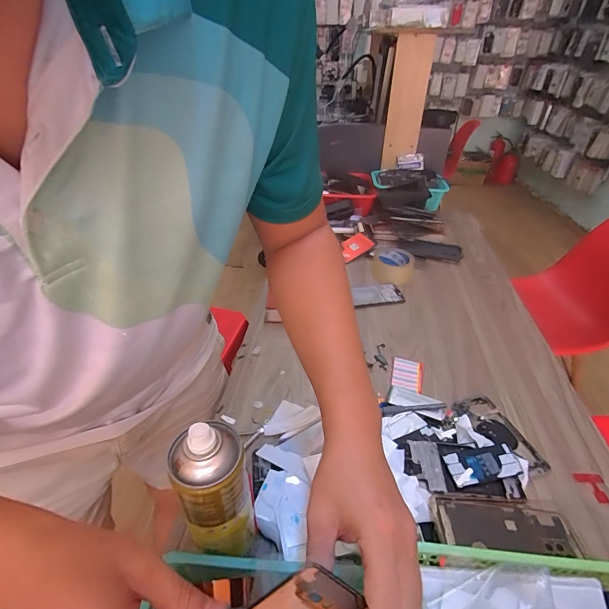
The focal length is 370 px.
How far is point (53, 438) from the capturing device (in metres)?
0.422

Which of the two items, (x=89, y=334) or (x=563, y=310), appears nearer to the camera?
(x=89, y=334)

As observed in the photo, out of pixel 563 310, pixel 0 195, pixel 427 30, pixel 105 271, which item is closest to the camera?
pixel 0 195

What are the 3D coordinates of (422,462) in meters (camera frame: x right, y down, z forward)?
(0.159, 0.213, 0.498)

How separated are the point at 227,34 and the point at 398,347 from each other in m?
0.601

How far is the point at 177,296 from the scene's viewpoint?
0.317 metres

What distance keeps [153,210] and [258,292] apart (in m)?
0.533

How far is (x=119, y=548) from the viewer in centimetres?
25.7

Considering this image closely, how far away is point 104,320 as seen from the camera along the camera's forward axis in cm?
28.2

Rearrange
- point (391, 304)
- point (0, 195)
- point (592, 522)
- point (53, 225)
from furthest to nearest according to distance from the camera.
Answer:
1. point (391, 304)
2. point (592, 522)
3. point (53, 225)
4. point (0, 195)

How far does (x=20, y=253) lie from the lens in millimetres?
218

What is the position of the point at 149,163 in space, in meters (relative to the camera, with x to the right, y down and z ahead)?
(-0.097, -0.088, 0.230)

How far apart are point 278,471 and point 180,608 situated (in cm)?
23.6

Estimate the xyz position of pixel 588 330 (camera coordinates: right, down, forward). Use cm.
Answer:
(97.9, 9.1, 127.3)

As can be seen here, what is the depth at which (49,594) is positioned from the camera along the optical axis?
0.226 meters

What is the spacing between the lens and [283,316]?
0.418 meters

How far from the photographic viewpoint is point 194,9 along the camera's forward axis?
0.669 feet

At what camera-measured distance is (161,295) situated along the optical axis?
0.300m

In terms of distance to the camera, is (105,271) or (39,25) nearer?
(39,25)

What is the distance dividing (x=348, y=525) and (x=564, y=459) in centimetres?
43.8

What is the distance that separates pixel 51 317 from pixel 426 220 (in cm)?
97.8

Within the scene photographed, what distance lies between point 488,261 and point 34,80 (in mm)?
1049

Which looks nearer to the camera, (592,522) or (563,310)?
(592,522)
